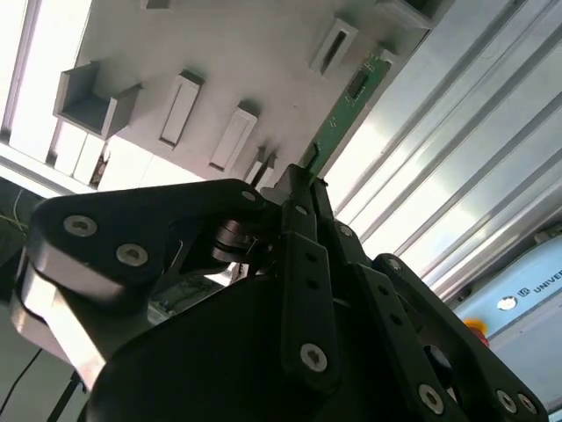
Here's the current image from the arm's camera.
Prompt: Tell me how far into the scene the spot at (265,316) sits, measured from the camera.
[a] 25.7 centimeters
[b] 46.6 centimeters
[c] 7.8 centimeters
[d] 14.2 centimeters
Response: c

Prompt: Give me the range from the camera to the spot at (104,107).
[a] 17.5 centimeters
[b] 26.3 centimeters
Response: b

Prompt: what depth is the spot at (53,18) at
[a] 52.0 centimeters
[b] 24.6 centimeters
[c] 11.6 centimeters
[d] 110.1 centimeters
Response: b

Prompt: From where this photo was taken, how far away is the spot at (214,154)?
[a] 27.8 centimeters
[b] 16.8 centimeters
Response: a

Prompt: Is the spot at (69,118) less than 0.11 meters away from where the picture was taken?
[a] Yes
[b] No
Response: b

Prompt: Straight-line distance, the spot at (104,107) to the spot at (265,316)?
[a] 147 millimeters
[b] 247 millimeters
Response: b

